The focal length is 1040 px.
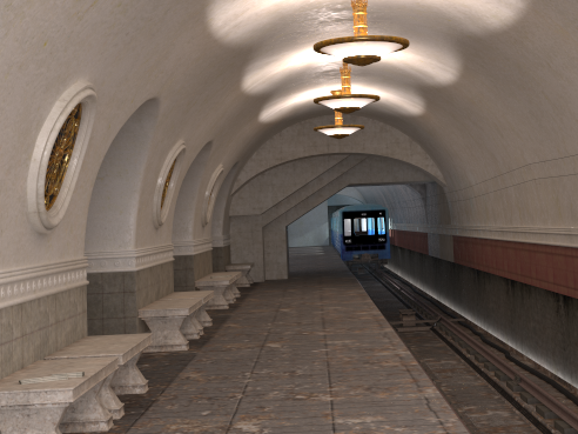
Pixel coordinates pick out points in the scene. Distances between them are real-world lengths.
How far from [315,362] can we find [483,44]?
14.7 ft

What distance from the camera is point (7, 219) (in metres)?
7.38

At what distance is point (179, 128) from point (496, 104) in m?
4.71

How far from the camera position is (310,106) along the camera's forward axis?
885 inches

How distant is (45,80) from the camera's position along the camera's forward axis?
23.9ft

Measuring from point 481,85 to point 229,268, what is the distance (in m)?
11.4

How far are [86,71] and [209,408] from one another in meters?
2.87

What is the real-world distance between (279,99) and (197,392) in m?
10.5

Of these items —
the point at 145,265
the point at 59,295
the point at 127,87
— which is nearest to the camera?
the point at 59,295

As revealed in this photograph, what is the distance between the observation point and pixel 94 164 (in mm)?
9754

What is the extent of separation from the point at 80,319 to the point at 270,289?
1380cm

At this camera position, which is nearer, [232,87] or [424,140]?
[232,87]

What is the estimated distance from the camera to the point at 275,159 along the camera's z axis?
25147 millimetres

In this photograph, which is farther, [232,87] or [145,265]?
[232,87]

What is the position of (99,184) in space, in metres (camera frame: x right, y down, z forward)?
(-2.24, -0.40, 12.53)

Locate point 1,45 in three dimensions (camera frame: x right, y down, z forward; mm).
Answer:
(-1686, -1011, 6167)

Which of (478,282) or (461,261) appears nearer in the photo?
(478,282)

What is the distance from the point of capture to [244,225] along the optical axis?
2680cm

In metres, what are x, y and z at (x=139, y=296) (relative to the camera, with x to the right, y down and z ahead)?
(-1.80, 0.95, 12.84)

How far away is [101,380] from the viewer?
7527 millimetres

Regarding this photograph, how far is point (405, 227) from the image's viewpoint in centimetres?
3894

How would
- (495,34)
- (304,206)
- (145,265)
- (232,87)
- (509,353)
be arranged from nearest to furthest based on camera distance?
(495,34)
(145,265)
(232,87)
(509,353)
(304,206)

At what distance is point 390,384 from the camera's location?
30.8 ft
